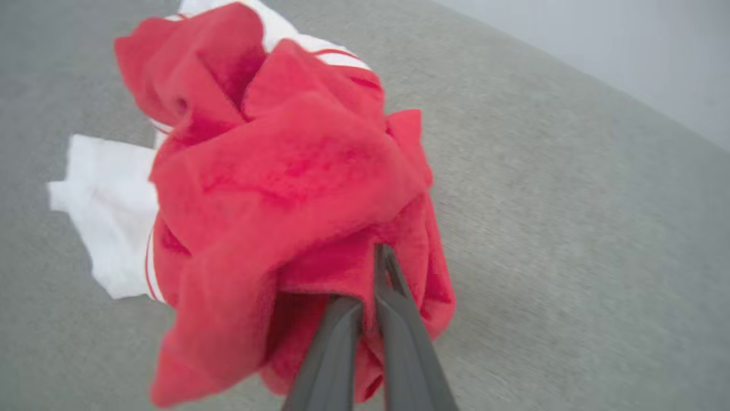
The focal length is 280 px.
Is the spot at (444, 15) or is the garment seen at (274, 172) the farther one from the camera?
The spot at (444, 15).
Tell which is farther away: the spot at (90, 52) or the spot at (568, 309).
The spot at (90, 52).
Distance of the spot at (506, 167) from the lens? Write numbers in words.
Eight inches.
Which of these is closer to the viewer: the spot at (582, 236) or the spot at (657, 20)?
The spot at (582, 236).
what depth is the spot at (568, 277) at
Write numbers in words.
Seven inches.
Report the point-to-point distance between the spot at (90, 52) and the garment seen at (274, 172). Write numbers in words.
Ten inches.
